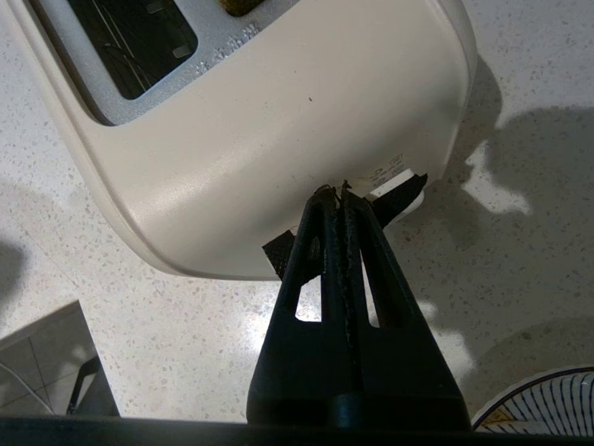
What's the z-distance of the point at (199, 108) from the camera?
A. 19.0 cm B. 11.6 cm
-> B. 11.6 cm
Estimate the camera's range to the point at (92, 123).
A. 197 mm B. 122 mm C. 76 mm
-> B. 122 mm
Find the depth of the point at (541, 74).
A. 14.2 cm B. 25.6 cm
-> B. 25.6 cm
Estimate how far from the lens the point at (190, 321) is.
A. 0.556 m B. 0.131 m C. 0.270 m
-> C. 0.270 m
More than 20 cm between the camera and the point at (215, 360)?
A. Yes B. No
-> A. Yes
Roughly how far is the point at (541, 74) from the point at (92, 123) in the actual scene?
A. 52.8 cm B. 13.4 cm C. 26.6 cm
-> C. 26.6 cm
